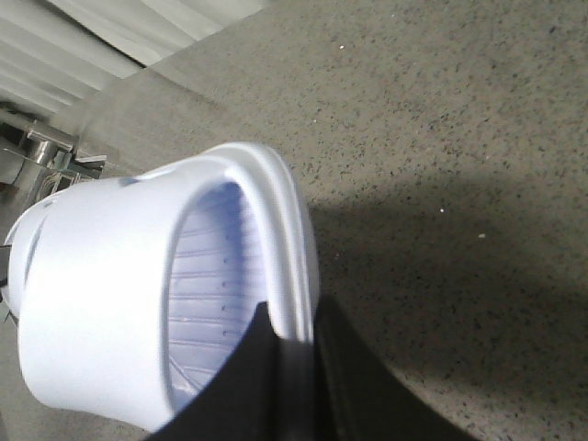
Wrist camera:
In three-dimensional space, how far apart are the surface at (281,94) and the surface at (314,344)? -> 37.4 centimetres or so.
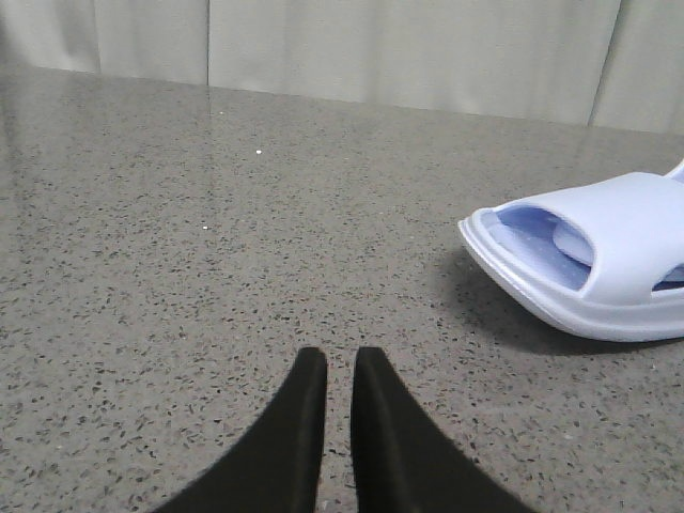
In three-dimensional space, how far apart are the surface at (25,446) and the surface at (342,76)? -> 49.5 centimetres or so.
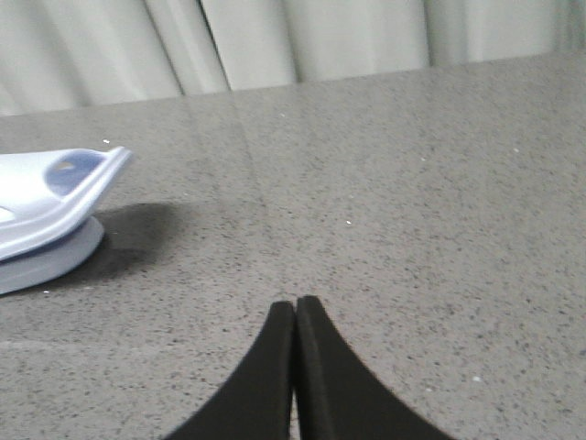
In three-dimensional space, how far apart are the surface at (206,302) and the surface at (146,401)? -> 7.2 centimetres or so.
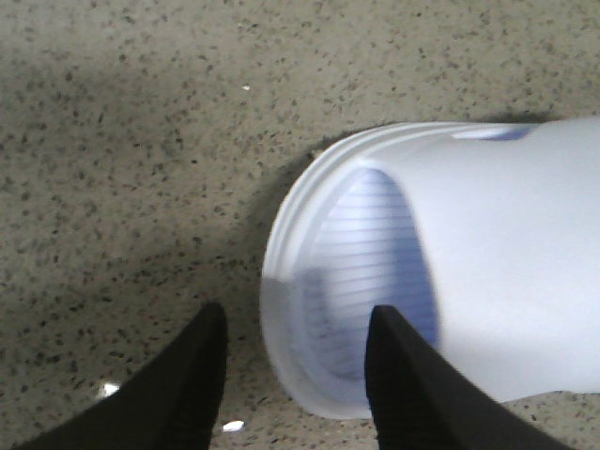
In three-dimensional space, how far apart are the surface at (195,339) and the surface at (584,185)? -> 12.0 centimetres or so.
